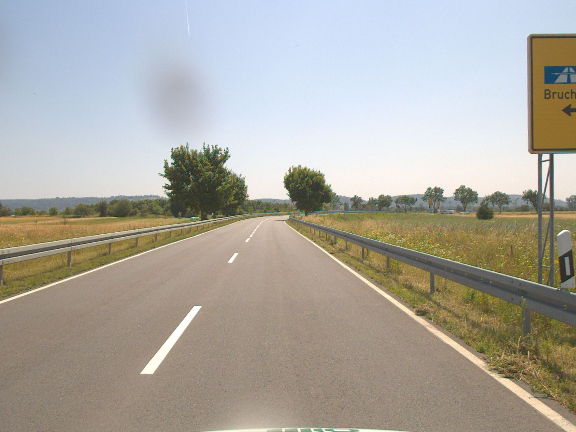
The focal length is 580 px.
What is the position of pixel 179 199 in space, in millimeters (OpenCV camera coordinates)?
(-13771, -1969, 73534)

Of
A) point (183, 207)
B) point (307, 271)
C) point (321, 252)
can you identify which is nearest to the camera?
point (307, 271)

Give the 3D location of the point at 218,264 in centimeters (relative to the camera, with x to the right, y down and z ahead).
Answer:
(-198, 133, 1652)

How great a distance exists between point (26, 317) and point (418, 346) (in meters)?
5.50

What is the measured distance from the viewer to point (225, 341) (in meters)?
6.92

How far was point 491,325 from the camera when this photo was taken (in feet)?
24.7

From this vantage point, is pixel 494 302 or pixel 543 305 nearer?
pixel 543 305

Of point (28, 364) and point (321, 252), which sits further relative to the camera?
point (321, 252)

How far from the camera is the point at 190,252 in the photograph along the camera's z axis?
21.0 meters

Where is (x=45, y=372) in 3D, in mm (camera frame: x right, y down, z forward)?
(-2312, 1424, 5528)

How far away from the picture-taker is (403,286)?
1153cm

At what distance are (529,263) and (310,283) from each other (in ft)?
14.6

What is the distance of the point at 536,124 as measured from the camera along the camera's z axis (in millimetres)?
9009

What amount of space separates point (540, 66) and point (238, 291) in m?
6.47

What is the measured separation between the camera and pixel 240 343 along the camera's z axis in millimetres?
6765

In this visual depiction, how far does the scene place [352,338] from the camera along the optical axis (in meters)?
7.09

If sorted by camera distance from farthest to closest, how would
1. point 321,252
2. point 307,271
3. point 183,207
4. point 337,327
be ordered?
point 183,207, point 321,252, point 307,271, point 337,327

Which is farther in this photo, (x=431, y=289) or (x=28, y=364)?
(x=431, y=289)

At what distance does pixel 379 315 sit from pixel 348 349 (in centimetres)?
240

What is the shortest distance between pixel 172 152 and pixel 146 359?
67.9 metres

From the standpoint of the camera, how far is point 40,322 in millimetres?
8023

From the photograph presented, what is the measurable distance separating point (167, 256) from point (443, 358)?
14.3 meters

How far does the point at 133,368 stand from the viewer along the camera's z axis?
224 inches
